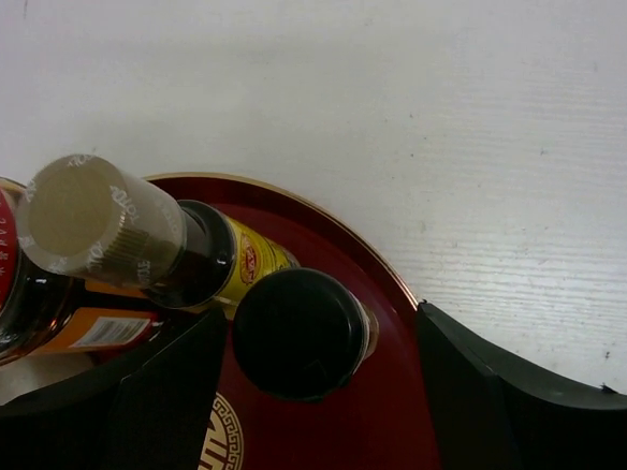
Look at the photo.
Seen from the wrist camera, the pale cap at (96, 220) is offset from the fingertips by 0.05 m to the left.
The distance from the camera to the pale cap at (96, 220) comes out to 0.09 m.
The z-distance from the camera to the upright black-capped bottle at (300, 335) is 0.12 m.
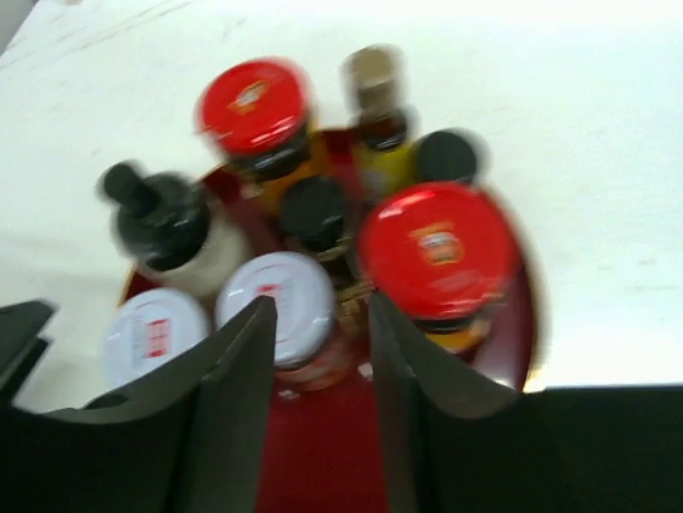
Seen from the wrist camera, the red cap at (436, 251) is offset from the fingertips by 0.05 m to the right.
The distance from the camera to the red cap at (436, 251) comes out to 0.22 m.
